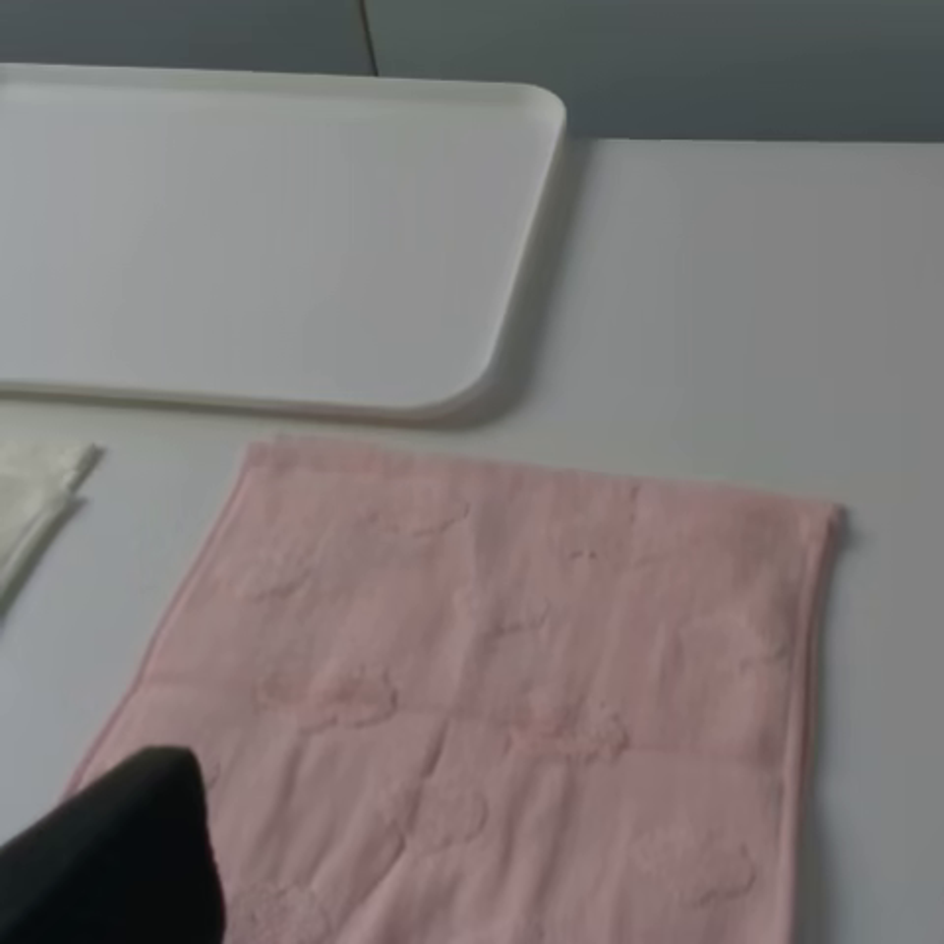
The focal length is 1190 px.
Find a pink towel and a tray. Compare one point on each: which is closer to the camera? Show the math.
Pink towel: pixel (510, 689), depth ≈ 41.8 cm
Tray: pixel (258, 235), depth ≈ 59.2 cm
Comparison: 41.8 < 59.2
Closer to the camera: pink towel
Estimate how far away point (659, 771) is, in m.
0.397
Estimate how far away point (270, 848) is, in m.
0.382
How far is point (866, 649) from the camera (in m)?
0.429
